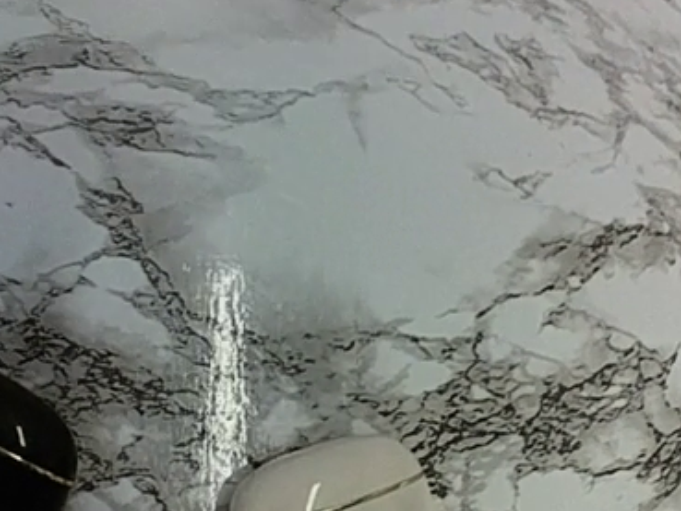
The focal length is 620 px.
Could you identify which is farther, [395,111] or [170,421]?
[395,111]

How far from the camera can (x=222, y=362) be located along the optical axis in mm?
167

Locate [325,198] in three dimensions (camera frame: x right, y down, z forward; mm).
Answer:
(-5, -18, 193)

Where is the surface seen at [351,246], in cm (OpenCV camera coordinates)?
(0.3, -0.3, 19.1)

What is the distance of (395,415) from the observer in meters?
0.179

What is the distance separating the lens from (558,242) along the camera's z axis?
0.723 ft

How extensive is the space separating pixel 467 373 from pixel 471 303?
0.023 metres

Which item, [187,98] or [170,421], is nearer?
[170,421]

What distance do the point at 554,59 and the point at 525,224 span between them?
86mm

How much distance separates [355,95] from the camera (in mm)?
209

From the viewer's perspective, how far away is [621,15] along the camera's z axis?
0.931 ft

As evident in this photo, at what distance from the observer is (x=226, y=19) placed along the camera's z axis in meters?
0.201

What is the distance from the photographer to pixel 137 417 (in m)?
0.155

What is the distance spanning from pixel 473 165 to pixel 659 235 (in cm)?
9.5

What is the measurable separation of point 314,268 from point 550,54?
151 millimetres

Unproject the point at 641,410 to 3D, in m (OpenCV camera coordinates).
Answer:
(0.113, 0.058, 0.211)

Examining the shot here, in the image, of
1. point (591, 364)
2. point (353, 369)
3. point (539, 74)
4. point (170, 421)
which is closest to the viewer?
point (170, 421)

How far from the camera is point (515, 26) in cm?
25.0

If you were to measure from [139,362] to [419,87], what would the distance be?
135mm

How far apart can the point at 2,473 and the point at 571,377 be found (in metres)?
0.178

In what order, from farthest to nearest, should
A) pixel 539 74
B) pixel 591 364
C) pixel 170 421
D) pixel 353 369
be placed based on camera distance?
pixel 539 74, pixel 591 364, pixel 353 369, pixel 170 421

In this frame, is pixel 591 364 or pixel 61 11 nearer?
pixel 61 11

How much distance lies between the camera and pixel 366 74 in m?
0.214
